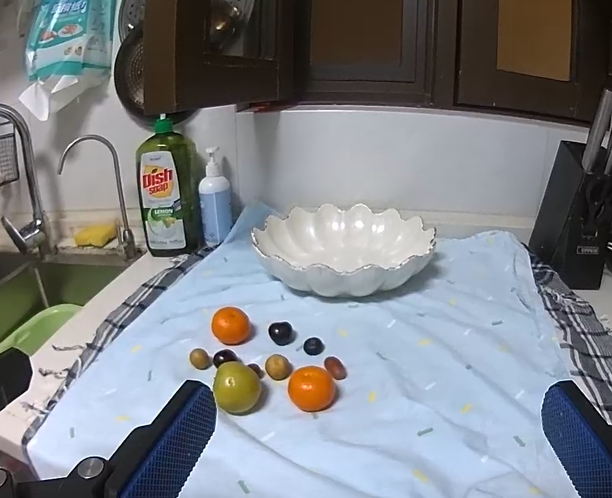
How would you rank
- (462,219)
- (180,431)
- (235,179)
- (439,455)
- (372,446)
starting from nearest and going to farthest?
(180,431) → (439,455) → (372,446) → (462,219) → (235,179)

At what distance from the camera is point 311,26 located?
2.509ft

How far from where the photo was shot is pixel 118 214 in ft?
2.77

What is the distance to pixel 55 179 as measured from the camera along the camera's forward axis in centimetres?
84.3

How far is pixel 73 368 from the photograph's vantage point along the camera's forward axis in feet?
1.34

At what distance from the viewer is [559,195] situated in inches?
21.01

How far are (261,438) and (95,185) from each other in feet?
2.46

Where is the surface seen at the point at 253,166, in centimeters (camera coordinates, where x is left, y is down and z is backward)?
(10.3, -15.6, -74.9)

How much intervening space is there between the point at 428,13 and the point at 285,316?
0.66 m

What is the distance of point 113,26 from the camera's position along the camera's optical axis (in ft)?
2.23

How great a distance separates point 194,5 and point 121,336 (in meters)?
0.42

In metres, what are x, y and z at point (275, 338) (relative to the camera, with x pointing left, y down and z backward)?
(0.036, 0.102, -0.450)

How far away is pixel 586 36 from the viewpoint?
577 millimetres

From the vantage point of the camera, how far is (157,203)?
0.68 m

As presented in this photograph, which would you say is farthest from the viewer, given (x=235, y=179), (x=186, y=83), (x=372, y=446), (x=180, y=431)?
(x=235, y=179)

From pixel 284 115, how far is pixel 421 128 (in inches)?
9.85

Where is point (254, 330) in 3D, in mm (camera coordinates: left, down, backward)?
(65, 99, -482)

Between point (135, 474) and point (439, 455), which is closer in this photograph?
point (135, 474)

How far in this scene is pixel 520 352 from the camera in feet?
1.29

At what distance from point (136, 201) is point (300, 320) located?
0.53 meters

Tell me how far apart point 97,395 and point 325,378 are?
0.822 feet

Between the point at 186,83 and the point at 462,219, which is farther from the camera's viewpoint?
the point at 462,219
